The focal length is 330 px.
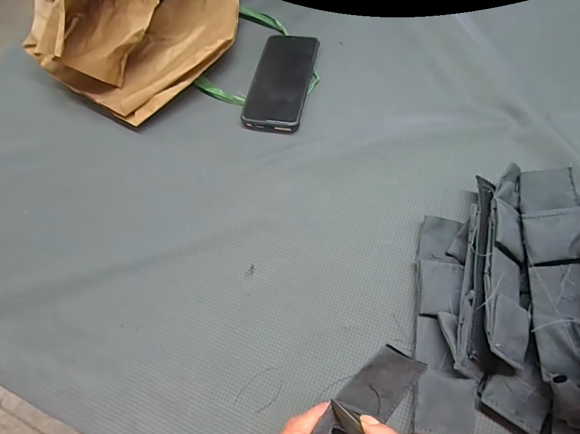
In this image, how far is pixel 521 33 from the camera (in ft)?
1.636

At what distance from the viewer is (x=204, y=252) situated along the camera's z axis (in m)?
0.357

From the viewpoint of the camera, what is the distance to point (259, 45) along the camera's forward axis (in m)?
0.498

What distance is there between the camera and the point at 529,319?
0.939 ft

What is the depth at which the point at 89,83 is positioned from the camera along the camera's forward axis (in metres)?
0.453

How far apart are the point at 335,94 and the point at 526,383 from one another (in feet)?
1.225

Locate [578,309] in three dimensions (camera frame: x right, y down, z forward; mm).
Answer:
(238, 76, 273)

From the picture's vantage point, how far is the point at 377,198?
378 mm

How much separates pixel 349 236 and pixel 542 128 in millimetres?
279

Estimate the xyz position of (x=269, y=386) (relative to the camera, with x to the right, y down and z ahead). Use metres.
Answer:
(-0.019, 0.155, 0.303)

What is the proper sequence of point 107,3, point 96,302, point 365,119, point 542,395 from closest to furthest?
point 542,395 < point 96,302 < point 365,119 < point 107,3

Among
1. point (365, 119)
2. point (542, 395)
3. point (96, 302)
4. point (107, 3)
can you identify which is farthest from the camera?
point (107, 3)

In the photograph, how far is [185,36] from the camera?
1.643ft

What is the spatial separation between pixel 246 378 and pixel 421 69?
17.72 inches

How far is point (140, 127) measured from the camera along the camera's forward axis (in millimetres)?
437

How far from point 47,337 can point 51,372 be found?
0.036m

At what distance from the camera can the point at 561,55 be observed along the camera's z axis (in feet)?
1.546

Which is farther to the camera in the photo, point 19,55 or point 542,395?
point 19,55

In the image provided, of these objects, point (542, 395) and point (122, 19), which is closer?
point (542, 395)

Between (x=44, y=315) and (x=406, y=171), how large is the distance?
427 millimetres

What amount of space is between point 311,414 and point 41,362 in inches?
11.22

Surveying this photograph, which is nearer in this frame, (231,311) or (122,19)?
(231,311)

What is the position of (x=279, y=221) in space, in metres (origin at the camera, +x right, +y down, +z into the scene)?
(-0.012, 0.005, 0.372)
